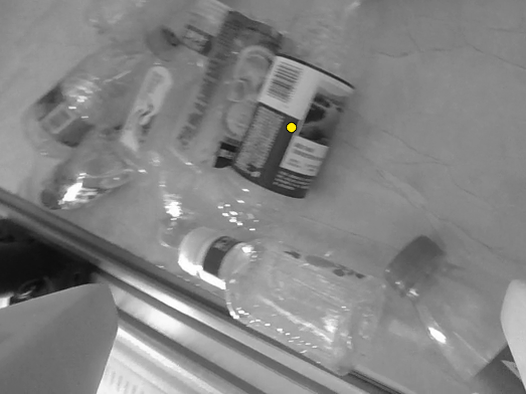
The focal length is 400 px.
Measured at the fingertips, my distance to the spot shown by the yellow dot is 18.6 cm.
